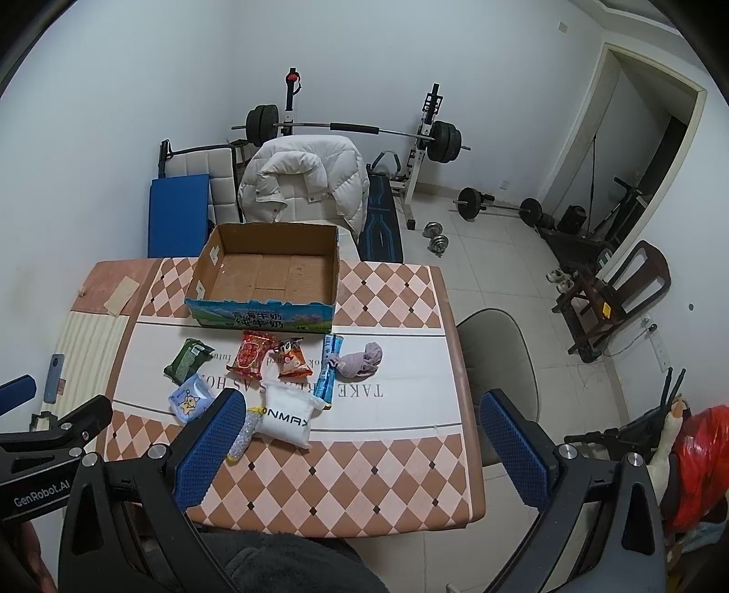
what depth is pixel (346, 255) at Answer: Around 1.21 m.
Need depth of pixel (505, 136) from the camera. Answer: Around 1.89 m.
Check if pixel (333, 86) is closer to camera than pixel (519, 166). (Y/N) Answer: Y.
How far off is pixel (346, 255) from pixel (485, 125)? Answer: Around 1.82 m.
